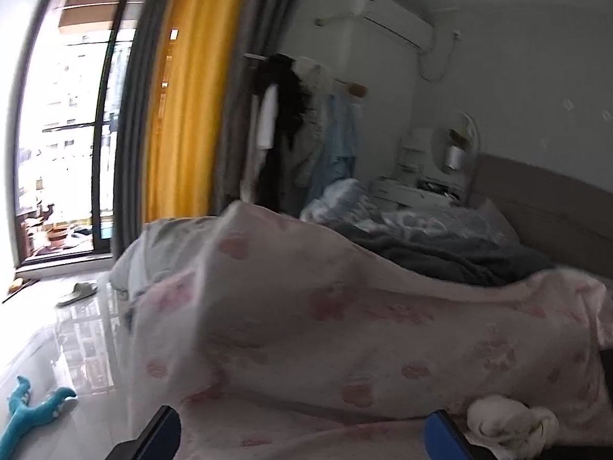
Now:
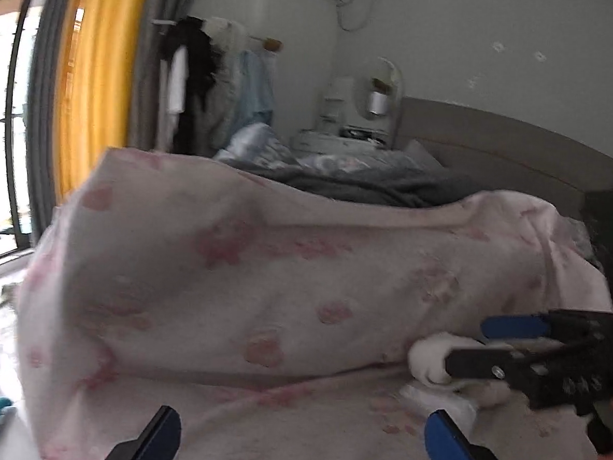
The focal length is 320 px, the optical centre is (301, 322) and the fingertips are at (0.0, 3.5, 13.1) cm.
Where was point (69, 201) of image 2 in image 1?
[203, 242]
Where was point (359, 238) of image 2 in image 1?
[439, 308]
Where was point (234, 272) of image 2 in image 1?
[339, 326]
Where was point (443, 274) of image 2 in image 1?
[504, 345]
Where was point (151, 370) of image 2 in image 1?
[257, 395]
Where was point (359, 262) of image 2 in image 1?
[438, 330]
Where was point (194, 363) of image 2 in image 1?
[298, 396]
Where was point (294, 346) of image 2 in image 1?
[382, 393]
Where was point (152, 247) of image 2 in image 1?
[277, 296]
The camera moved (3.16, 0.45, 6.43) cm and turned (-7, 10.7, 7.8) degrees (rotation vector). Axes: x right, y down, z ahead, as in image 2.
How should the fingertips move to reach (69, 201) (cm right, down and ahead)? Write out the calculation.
Match in image 1: (203, 242)
Lens distortion: too large to triangulate
Depth by eye ≈ 20.2 cm
Right of the camera ≈ -19.5 cm
Down from the camera ≈ -10.2 cm
From the fingertips = (right, down, depth) − fingertips = (-19.5, -10.2, 20.2) − (0.0, 3.5, 13.1) = (-19.5, -13.7, 7.1) cm
Between the fingers? no
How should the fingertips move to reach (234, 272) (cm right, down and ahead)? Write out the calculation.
Match in image 1: (339, 326)
Lens distortion: small
Corrected for the turn = (339, 326) rotated by (7, -10.7, -7.8) degrees = (277, 286)
Parallax in x = 277 − 234 = 43 px
Pixels from centre = 277 − 301 = -24 px
Depth = (focal length × move right − pixels from centre × move ahead) / parallax = (320 × 3.16 − (-24) × 6.43) / 43 = (1011.2 − (-154.32)) / 43 = 1165.52 / 43 = 27.1 cm
Right of the camera ≈ -5.7 cm
Down from the camera ≈ -4.4 cm
From the fingertips = (right, down, depth) − fingertips = (-5.7, -4.4, 27.1) − (0.0, 3.5, 13.1) = (-5.7, -7.9, 14.0) cm
Between the fingers? no
